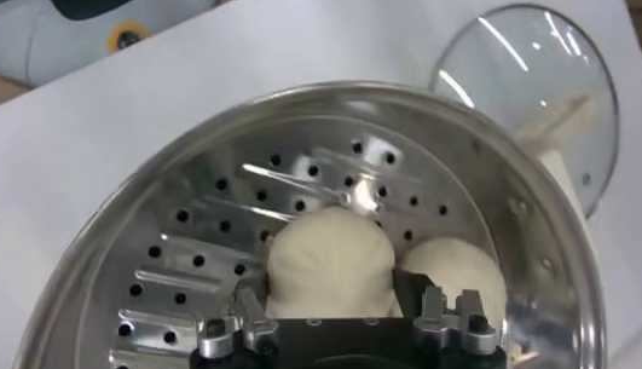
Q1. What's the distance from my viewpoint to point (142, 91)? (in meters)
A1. Depth: 0.357m.

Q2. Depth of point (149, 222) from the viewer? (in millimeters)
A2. Looks like 218mm.

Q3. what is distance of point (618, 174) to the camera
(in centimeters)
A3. Around 52.9cm.

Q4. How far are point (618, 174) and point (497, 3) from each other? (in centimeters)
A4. ~28.0cm

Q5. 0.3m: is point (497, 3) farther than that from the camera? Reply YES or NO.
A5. YES

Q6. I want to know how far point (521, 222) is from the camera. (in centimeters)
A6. It's about 25.7cm away.

